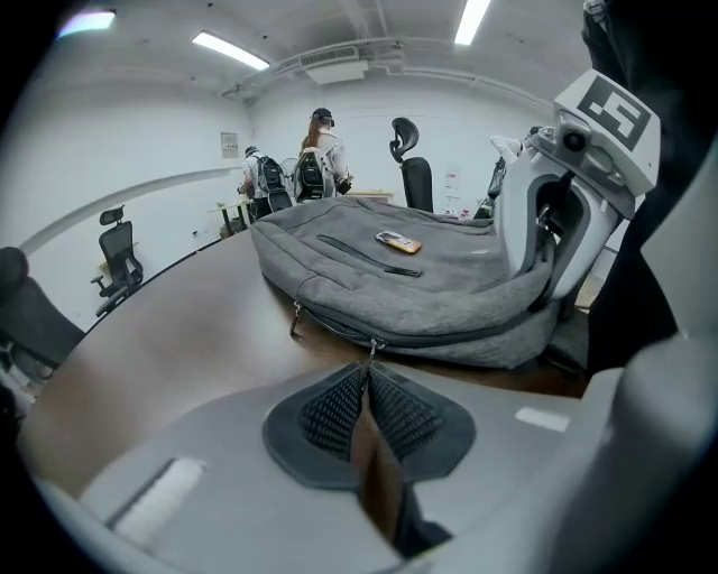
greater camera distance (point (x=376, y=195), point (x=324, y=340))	Point (x=376, y=195)
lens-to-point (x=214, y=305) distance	196mm
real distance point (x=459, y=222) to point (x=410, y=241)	153mm
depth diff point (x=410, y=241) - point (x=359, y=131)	-2130mm
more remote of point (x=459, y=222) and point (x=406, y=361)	Point (x=459, y=222)
